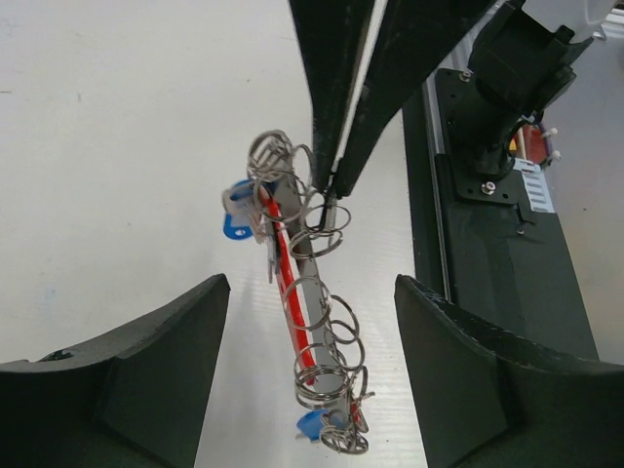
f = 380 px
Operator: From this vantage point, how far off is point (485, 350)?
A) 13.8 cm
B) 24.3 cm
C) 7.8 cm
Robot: C
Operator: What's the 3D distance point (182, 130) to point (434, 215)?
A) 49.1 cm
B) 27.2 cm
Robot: B
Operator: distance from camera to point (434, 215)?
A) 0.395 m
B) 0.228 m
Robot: A
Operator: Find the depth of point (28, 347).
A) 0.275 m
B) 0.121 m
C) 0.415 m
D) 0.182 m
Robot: A
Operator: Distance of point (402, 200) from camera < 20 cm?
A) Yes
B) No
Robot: B
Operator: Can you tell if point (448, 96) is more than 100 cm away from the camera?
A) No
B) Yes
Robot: A
